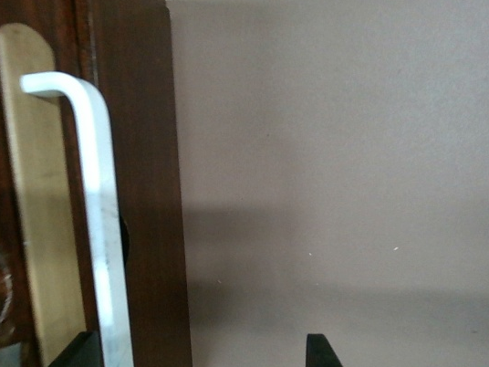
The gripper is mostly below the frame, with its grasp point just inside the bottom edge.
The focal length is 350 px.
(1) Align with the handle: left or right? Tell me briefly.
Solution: Left, judging by the image.
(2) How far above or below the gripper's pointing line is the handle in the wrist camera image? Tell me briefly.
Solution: Roughly 0.120 meters up.
